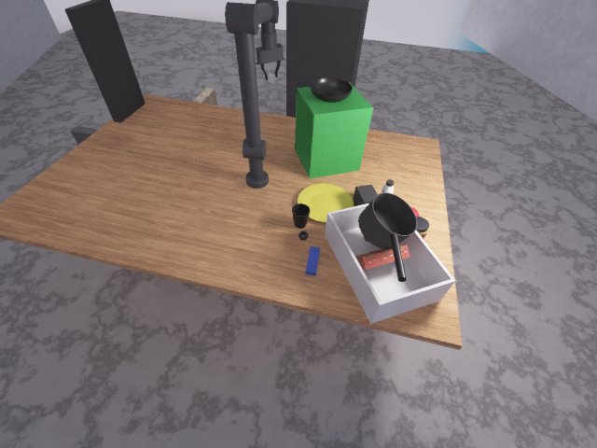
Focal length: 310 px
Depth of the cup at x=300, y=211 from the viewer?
4.0 ft.
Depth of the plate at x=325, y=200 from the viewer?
4.3 ft.
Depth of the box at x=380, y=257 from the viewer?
3.3 ft.
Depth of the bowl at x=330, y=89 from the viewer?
4.3 ft.
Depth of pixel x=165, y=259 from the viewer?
3.6 ft.
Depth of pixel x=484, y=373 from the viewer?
4.8 ft.
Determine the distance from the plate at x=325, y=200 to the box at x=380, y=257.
1.3 ft.
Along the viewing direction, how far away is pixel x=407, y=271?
3.6 ft.
